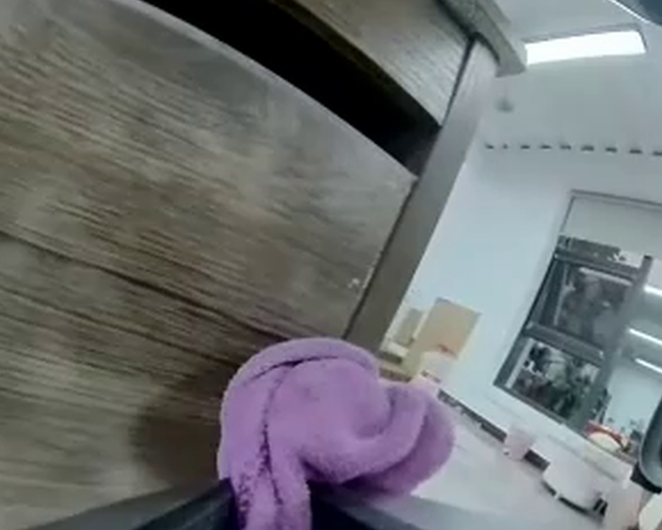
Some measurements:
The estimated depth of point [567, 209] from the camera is 339 cm.
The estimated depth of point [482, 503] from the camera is 153 cm.
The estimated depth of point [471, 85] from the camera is 14 cm.
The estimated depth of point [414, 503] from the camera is 7 cm.
